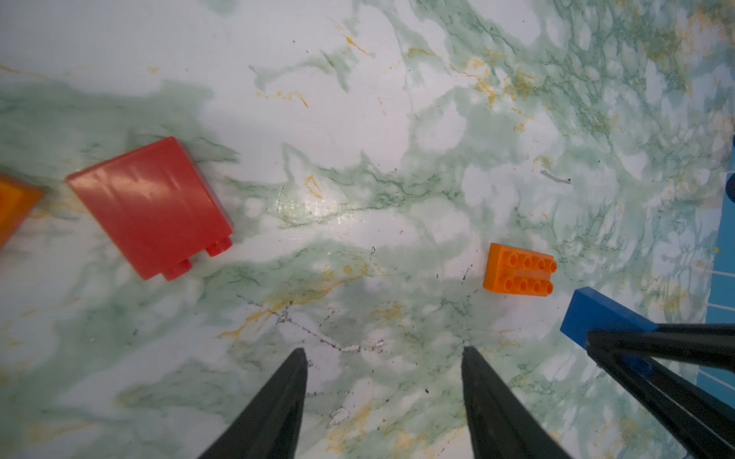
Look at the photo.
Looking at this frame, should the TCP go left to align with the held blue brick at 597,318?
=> no
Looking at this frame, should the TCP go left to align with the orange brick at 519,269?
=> no
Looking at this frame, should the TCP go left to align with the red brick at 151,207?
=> yes
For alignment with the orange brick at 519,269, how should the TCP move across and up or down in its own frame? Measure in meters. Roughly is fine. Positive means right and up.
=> [0.10, -0.03]
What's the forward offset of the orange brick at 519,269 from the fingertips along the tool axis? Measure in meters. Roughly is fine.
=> 0.09
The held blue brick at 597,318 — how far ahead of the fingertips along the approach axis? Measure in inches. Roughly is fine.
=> 2
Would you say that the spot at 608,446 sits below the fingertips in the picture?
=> yes
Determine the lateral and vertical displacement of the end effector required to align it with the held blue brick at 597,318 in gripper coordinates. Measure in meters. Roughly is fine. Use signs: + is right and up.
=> [0.13, -0.04]
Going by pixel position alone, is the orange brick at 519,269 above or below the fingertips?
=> above
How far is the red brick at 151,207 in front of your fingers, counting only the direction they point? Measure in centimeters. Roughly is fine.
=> 2
